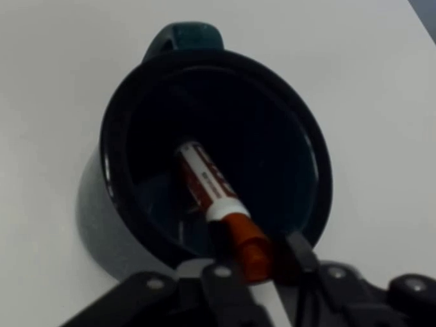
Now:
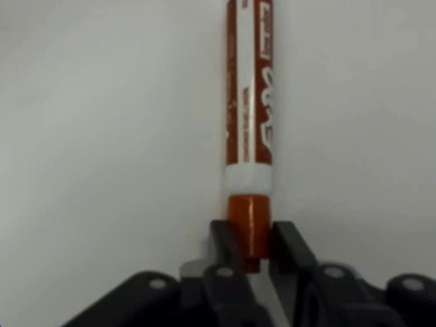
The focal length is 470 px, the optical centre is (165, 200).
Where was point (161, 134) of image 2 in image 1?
out of view
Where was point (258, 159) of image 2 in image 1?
moved
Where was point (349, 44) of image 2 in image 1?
out of view
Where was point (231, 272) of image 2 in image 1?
on the gripper
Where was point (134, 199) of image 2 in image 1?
out of view
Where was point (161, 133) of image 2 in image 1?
out of view
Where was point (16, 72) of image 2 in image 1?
out of view
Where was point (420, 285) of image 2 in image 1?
on the gripper
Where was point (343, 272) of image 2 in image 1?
on the gripper
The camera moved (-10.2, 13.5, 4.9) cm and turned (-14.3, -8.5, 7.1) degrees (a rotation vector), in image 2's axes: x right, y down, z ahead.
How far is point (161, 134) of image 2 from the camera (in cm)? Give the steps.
Same point in image 1: out of view, so can't triangulate
Depth ≈ 18.6 cm
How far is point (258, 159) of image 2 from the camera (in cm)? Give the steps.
Same point in image 1: it moved, so can't triangulate
Depth ≈ 16.9 cm
